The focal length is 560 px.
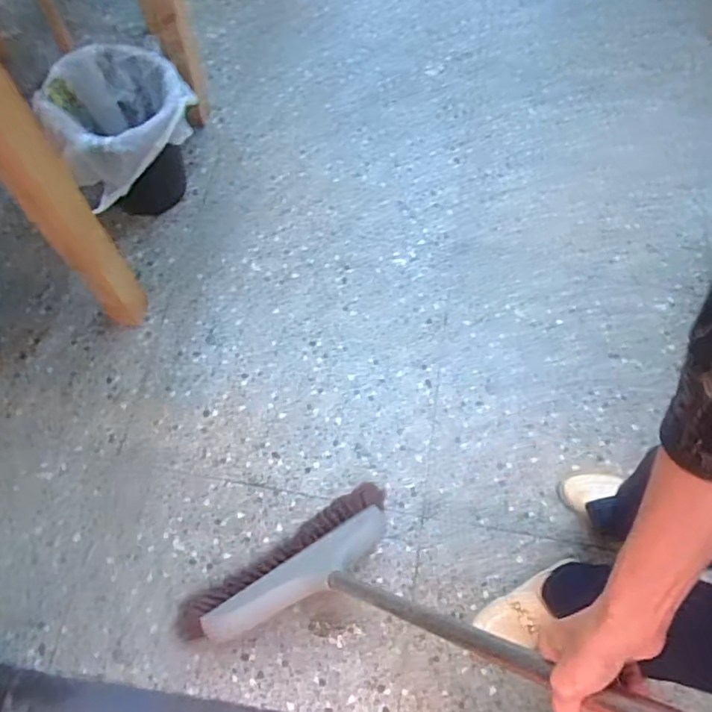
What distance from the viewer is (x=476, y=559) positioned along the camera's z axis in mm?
1042

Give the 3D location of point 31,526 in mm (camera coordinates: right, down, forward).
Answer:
(-597, 314, 1031)

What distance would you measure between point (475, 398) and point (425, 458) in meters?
0.168

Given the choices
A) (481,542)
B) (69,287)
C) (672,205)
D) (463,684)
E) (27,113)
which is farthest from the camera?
(672,205)

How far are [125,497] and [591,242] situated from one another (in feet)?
3.779

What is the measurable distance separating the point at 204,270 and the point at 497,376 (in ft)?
2.200

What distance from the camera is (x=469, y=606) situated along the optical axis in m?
1.007

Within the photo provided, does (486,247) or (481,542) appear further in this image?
(486,247)

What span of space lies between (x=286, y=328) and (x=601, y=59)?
1.175 m

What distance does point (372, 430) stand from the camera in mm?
1124

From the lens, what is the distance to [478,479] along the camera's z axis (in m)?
1.094

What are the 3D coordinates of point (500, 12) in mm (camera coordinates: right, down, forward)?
(411, -977, 1593)

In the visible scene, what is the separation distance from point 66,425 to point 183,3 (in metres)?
1.144

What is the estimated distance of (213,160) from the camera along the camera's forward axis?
1.333 m

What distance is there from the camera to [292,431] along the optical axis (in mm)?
1113

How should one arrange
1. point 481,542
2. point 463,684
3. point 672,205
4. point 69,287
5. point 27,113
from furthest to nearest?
1. point 672,205
2. point 69,287
3. point 481,542
4. point 463,684
5. point 27,113

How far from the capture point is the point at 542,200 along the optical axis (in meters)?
1.346

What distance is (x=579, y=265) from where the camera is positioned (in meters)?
1.292

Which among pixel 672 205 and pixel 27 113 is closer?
pixel 27 113

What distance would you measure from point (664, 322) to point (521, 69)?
790 millimetres

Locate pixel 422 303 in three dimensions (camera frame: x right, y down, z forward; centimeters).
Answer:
(14.5, -11.6, 123.0)

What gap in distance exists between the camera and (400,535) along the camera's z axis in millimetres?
1044

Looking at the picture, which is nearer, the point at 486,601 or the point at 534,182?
the point at 486,601
